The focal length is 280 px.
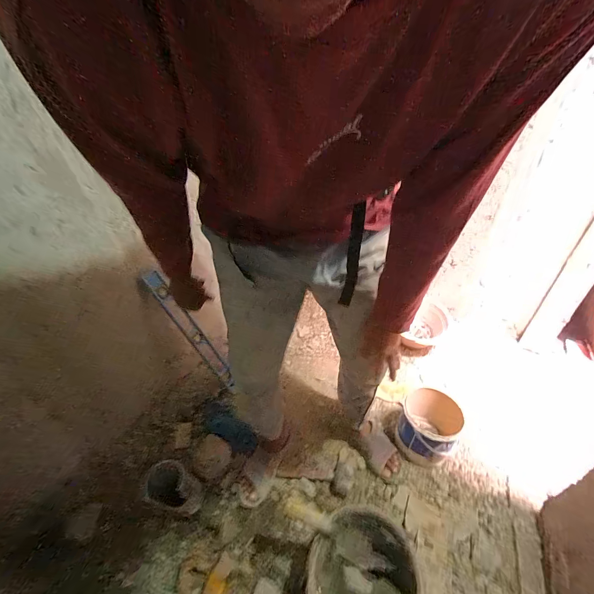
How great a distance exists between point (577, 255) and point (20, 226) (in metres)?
1.718

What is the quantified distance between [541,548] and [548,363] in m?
0.852

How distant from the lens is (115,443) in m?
0.956

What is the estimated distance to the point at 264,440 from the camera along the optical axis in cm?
102.7

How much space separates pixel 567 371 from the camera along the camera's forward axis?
125.5 cm

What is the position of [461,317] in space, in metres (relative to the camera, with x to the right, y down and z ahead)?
(0.786, 0.097, 1.315)

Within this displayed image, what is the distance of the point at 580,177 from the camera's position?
913 mm

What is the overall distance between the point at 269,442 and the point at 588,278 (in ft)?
4.407

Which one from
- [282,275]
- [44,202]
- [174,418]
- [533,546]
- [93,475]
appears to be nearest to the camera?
[282,275]

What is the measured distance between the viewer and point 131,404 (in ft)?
3.328

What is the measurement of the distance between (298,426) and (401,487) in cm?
39.3

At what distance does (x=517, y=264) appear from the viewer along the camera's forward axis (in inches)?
44.14

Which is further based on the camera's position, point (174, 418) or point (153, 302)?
point (174, 418)

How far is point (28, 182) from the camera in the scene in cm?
60.6

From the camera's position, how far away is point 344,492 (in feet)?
2.911

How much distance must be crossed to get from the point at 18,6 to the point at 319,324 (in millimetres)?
1383

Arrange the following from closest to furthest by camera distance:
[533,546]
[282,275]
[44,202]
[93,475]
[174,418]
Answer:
[282,275]
[44,202]
[533,546]
[93,475]
[174,418]

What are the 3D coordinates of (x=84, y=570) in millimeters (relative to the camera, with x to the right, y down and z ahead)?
(-602, 778, 782)

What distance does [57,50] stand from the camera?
224 mm

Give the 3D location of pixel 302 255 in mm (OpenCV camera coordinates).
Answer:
(10, -80, 534)

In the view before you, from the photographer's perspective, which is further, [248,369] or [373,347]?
[248,369]

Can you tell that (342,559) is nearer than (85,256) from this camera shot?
Yes

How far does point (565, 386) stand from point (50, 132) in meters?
2.060
